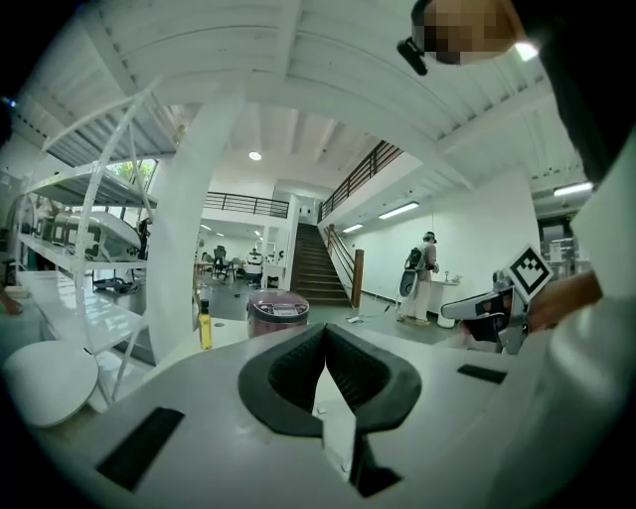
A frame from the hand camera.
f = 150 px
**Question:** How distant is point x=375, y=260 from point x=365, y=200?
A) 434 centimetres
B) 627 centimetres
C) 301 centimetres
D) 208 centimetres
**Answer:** D) 208 centimetres

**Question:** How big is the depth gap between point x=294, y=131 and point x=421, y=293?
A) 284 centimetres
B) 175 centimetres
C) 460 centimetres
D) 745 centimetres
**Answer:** A) 284 centimetres

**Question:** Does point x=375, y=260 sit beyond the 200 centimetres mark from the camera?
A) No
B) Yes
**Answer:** B) Yes

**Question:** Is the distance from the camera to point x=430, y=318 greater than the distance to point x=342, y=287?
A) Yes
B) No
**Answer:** B) No

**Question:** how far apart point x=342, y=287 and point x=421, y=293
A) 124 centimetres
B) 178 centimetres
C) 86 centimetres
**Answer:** B) 178 centimetres

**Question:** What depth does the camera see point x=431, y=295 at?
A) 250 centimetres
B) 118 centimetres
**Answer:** A) 250 centimetres

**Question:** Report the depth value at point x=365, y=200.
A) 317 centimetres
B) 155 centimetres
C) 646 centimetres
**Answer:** A) 317 centimetres

